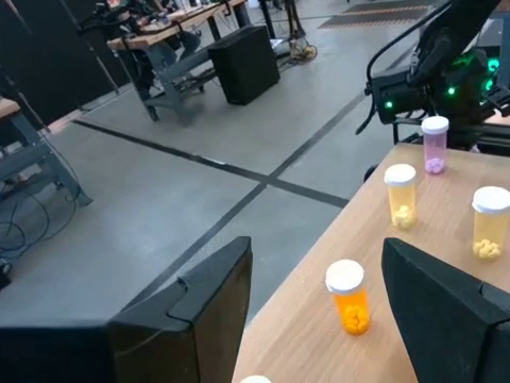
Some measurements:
Query: Find: distance between gripper tips and the yellow medicine bottle @ (345, 275).
a: 0.136 m
b: 0.248 m
Result: a
Query: Find: distance between gripper tips and the white cap @ (494, 200).
a: 0.058 m
b: 0.108 m
c: 0.374 m
d: 0.201 m
Result: d
Query: Find: distance between gripper tips and the pink bottle @ (435, 123).
a: 0.298 m
b: 0.146 m
c: 0.608 m
Result: a
